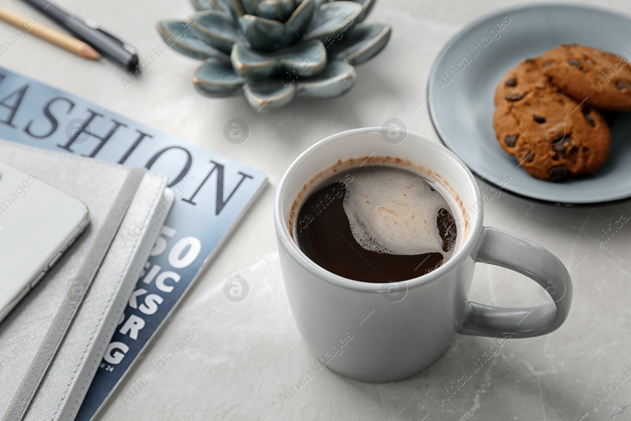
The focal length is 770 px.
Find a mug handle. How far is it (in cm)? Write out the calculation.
Pixel: (535, 271)
Opposite edges: (514, 336), (526, 239)
Span in pixels = sqrt((526 - 514)^2 + (336 - 239)^2) = 98 px
Physical span: about 3.9 cm
Distance from the camera = focal length * physical span / span in pixels = 770 * 3.9 / 98 = 30.6 cm
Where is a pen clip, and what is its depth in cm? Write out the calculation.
Pixel: (110, 36)
Opposite edges: (84, 19), (136, 52)
Span in pixels = sqrt((136 - 84)^2 + (52 - 19)^2) = 62 px
Physical span: about 3.8 cm
Distance from the camera = focal length * physical span / span in pixels = 770 * 3.8 / 62 = 47.2 cm
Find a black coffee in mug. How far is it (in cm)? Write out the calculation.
Pixel: (376, 223)
Opposite edges: (294, 216), (457, 230)
Span in pixels = sqrt((457 - 294)^2 + (230 - 216)^2) = 164 px
Physical span: about 7.0 cm
Distance from the camera = focal length * physical span / span in pixels = 770 * 7.0 / 164 = 32.9 cm
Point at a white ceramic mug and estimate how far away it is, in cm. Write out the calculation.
Pixel: (415, 302)
Opposite edges: (279, 249), (569, 309)
Span in pixels = sqrt((569 - 279)^2 + (309 - 249)^2) = 296 px
Physical span: about 12.0 cm
Distance from the camera = focal length * physical span / span in pixels = 770 * 12.0 / 296 = 31.2 cm
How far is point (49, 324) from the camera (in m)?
0.350
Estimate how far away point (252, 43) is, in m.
0.425
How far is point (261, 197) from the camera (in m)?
0.417
